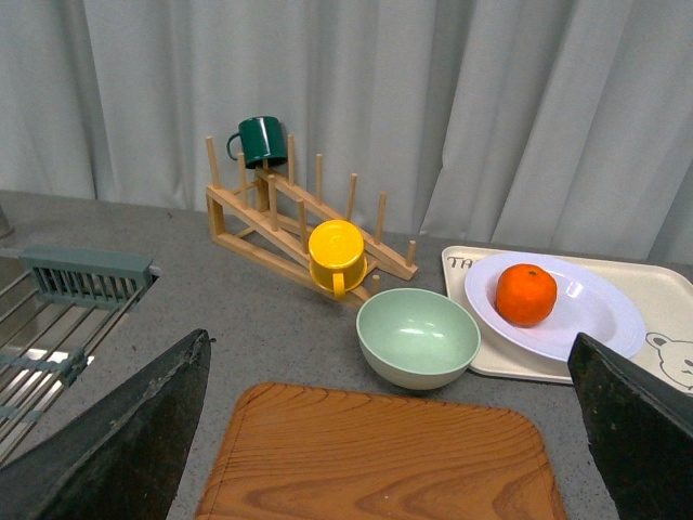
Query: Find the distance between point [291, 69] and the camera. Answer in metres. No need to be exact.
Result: 0.65 m
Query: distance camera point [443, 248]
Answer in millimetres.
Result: 740 mm
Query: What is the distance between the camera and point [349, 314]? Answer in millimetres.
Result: 575 mm
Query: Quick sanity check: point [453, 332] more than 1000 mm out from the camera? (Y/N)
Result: N
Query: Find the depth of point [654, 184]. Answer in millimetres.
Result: 677 mm
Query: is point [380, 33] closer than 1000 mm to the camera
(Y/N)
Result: Y
